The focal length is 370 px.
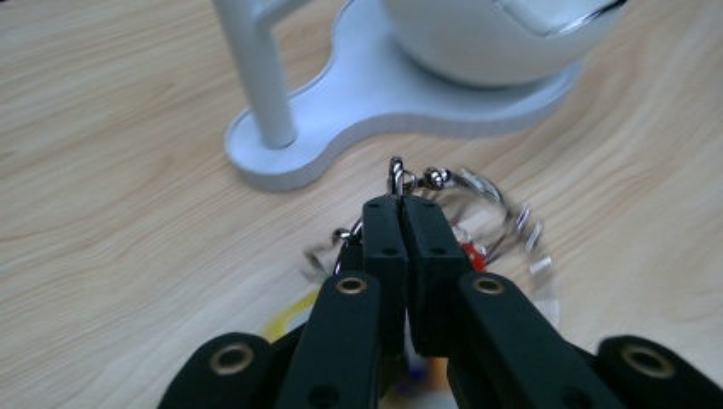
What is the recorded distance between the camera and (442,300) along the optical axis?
8.1 centimetres

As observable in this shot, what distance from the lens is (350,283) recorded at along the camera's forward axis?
0.075m

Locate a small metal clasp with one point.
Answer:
[396, 174]

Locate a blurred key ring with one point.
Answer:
(483, 193)
